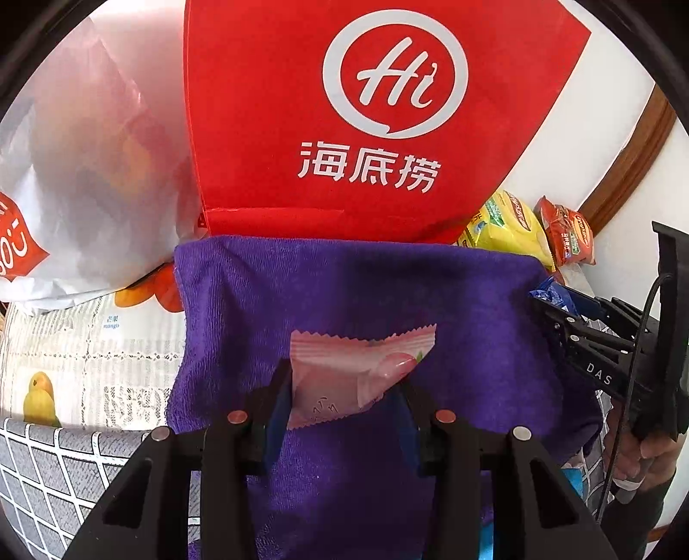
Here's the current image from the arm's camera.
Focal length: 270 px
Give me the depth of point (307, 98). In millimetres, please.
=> Point (307, 98) sits about 109 millimeters away.
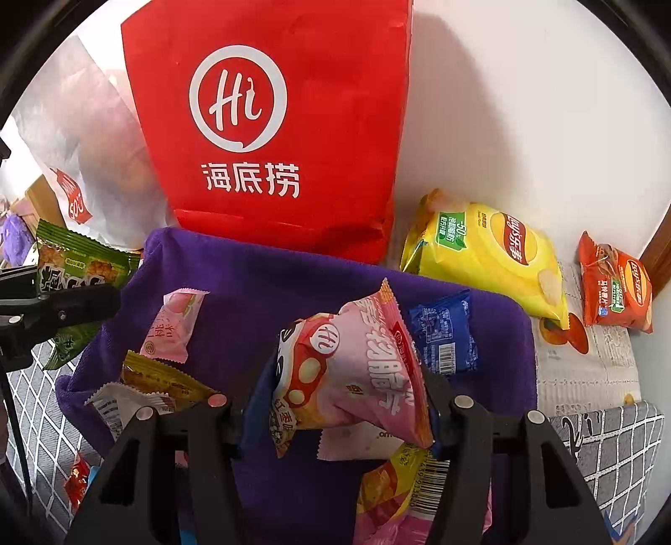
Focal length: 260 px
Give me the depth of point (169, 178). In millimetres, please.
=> Point (169, 178) sits about 197 millimeters away.
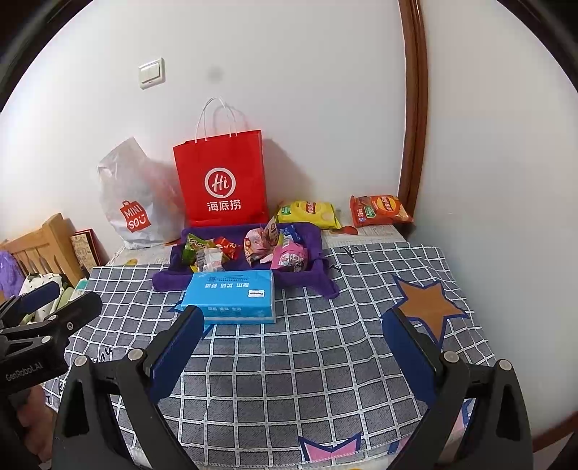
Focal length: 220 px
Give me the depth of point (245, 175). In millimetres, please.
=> Point (245, 175) sits about 535 millimeters away.
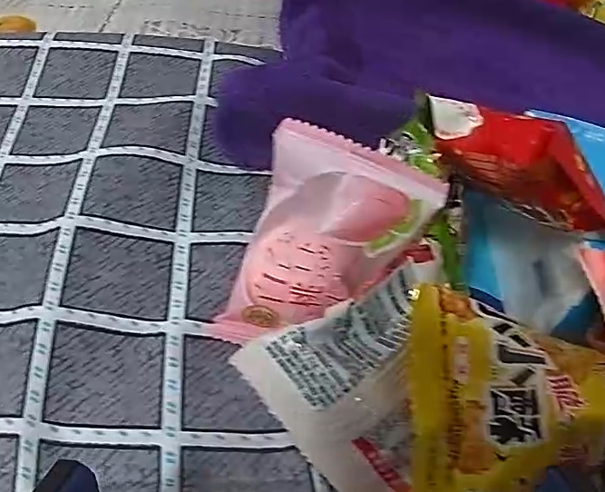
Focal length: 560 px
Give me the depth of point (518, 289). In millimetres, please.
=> Point (518, 289) sits about 198 millimeters away.
